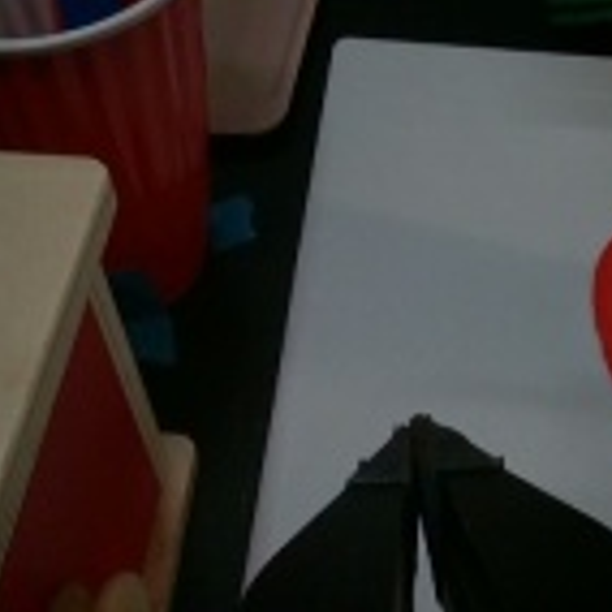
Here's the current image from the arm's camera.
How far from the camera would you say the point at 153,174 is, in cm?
24.8 cm.

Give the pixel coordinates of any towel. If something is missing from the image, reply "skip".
skip

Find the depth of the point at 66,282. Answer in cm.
15.9 cm.

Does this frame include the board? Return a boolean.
True

